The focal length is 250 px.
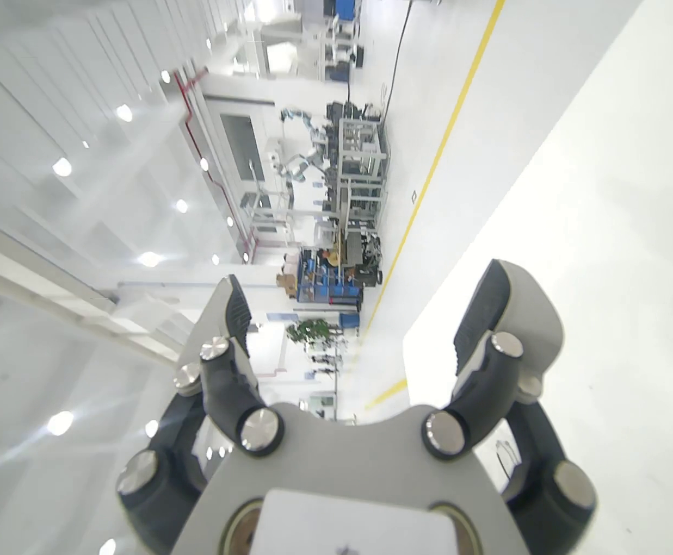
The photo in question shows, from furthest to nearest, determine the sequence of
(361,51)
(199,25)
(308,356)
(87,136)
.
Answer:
(308,356)
(361,51)
(199,25)
(87,136)

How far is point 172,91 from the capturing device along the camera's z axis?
4.53 metres

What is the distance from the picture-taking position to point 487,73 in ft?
4.44

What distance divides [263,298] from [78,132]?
3788mm

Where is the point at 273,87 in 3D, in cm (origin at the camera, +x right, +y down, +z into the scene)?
(-136.1, -416.3, 509.2)

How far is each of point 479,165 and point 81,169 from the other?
4645mm

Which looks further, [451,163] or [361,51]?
[361,51]

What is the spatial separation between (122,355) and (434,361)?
631.0 centimetres

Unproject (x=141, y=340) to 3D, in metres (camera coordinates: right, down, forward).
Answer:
(-3.892, 1.231, 5.332)

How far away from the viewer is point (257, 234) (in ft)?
22.09

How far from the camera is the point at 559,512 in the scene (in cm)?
5.5

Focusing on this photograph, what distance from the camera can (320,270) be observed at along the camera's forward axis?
5406 mm

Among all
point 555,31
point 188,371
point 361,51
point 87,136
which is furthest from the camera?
point 361,51

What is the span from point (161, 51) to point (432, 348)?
5415mm

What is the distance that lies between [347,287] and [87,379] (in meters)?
4.60

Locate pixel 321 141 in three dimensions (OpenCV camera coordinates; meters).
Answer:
(-0.232, -2.291, 3.891)

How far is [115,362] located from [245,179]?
4577 millimetres

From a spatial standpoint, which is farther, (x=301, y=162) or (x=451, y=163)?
(x=301, y=162)

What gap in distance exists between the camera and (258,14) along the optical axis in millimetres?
4894

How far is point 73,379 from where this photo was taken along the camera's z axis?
4.15 metres

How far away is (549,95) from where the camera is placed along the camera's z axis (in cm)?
94.8

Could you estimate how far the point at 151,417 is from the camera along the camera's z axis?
5371 millimetres

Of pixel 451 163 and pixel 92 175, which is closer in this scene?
pixel 451 163
